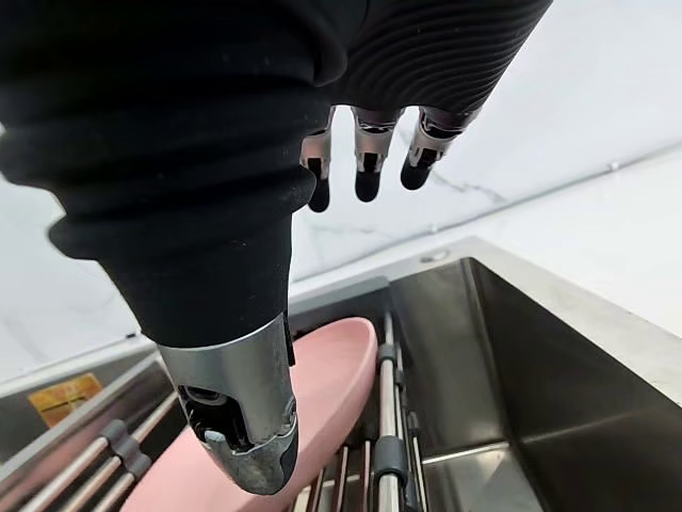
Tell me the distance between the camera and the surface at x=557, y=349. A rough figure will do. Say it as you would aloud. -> One hundred thirty-seven millimetres.
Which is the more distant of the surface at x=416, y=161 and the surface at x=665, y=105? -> The surface at x=665, y=105.
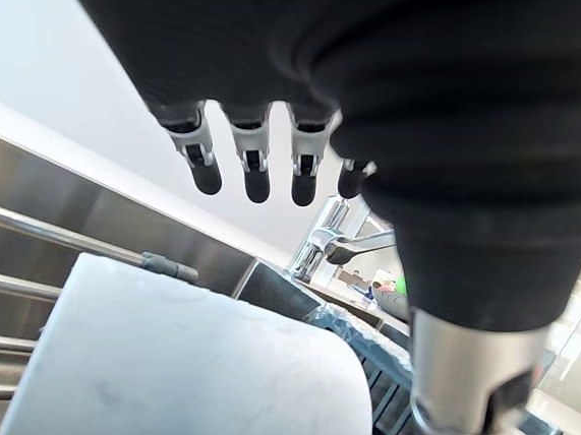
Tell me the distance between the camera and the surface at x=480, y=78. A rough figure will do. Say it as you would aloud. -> Forty-nine millimetres.
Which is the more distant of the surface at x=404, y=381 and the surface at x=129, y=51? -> The surface at x=404, y=381.
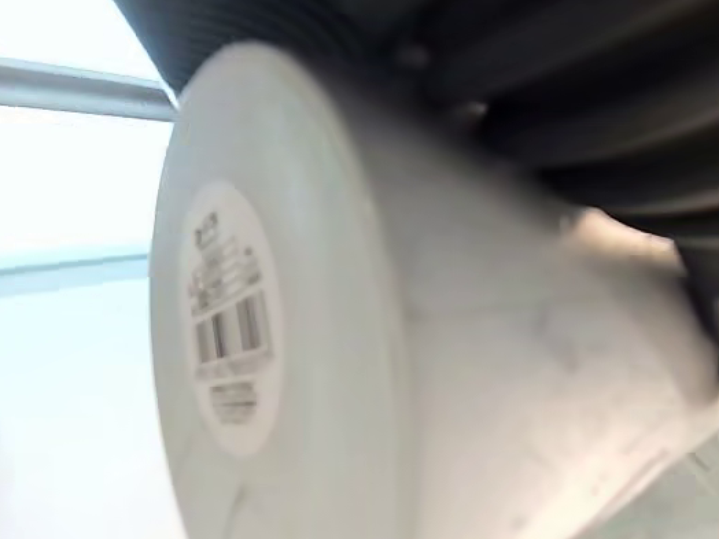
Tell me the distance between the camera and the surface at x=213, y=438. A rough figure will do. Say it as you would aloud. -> Seventy-nine millimetres.
